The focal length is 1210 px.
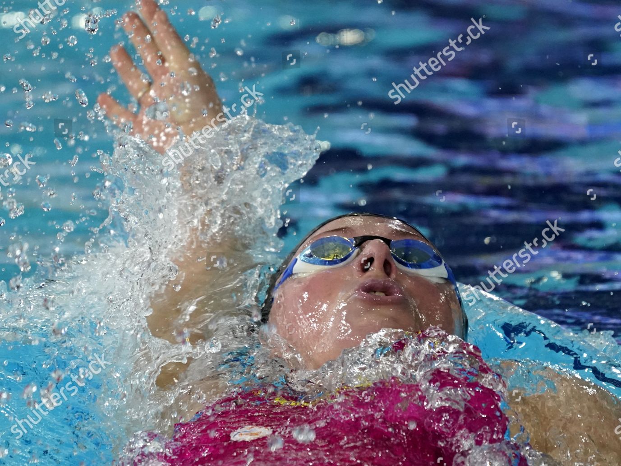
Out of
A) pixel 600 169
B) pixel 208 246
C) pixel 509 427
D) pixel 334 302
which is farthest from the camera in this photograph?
pixel 600 169

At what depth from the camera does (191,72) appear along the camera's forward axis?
6.08m

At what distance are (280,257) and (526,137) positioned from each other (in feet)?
8.72

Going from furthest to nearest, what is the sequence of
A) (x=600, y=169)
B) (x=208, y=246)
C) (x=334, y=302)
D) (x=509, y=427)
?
(x=600, y=169) > (x=208, y=246) > (x=334, y=302) > (x=509, y=427)

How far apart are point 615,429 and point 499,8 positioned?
17.8ft

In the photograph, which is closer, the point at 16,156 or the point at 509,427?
the point at 509,427

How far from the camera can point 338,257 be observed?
4.73m

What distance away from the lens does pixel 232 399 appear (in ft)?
12.5

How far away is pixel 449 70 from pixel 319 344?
4.89 meters

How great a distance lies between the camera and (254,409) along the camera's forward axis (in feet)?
11.9

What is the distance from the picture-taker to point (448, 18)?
869 cm

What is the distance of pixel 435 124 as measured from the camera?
28.5 ft

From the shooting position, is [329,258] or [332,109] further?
[332,109]

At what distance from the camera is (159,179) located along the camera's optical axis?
5.50m

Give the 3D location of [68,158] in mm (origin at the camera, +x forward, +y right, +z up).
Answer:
(8780, -1761, 542)

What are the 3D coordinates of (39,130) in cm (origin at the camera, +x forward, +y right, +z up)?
(865, -194, 73)

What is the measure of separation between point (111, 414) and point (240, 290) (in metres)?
1.07

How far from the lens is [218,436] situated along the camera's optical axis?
3.27 meters

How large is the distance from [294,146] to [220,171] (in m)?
0.63

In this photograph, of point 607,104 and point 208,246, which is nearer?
point 208,246

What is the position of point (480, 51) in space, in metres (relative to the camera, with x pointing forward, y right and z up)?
(8.65, 1.22, 1.30)

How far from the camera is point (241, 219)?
19.5 ft

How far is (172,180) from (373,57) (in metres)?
3.60
